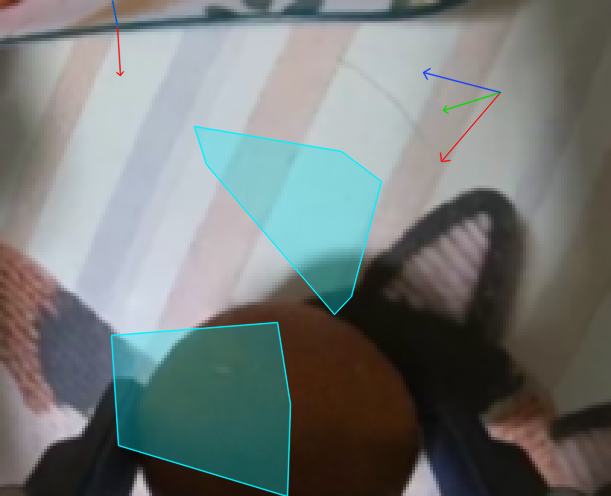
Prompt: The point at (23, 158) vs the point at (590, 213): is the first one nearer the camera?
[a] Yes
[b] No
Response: b

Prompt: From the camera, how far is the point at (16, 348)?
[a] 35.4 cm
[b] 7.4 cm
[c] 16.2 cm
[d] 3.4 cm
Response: c

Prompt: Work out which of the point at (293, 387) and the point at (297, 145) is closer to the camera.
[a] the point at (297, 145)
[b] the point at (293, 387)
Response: b

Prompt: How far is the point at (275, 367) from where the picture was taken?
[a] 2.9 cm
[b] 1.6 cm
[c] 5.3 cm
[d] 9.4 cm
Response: d

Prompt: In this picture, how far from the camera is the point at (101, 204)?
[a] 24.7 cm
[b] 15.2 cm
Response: b

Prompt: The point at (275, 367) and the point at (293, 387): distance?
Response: 0.5 cm.

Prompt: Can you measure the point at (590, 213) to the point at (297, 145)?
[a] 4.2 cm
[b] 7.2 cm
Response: b

